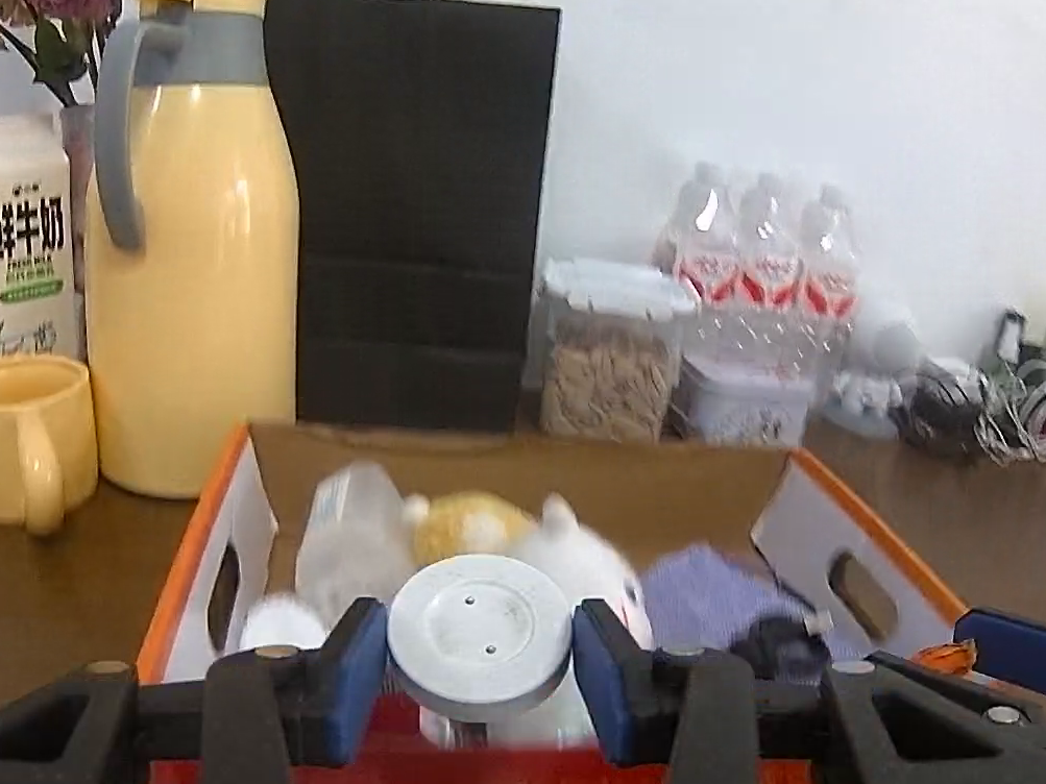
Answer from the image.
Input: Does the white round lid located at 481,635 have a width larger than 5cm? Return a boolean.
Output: false
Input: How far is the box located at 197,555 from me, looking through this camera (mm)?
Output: 294mm
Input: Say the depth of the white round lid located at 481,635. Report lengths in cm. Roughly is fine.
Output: 13cm
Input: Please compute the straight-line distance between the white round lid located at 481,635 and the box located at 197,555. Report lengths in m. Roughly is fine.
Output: 0.20m
